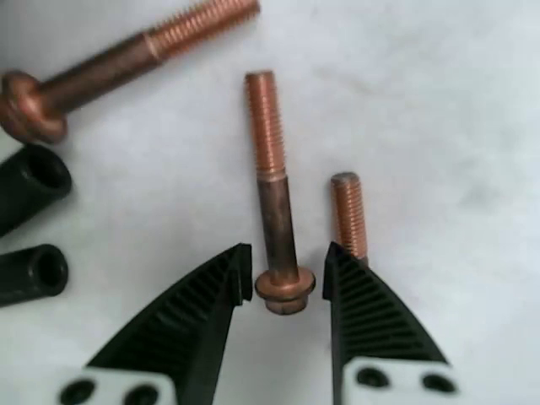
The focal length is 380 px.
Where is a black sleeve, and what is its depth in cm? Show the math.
Position in the image: (29, 181)
Edges: (6, 160), (39, 211)
Apparent span = √((39 − 6)² + (211 − 160)²) = 61 px
Actual span ≈ 1.8 cm
Distance = focal length × actual span / apparent span = 380 × 1.8 / 61 = 11.2 cm
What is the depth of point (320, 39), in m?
0.11
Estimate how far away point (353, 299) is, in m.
0.10
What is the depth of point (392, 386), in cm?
7.4
